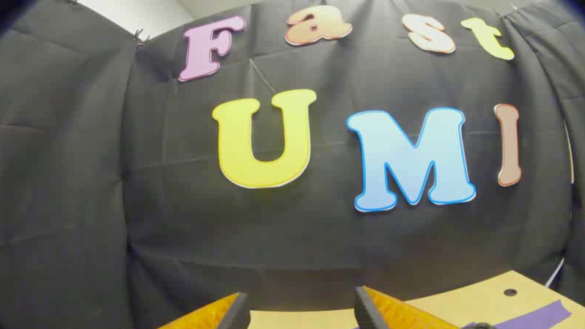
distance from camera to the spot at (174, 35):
40in.
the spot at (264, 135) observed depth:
31in.
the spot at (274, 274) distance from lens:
27in.
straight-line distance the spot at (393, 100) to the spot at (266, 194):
21in.
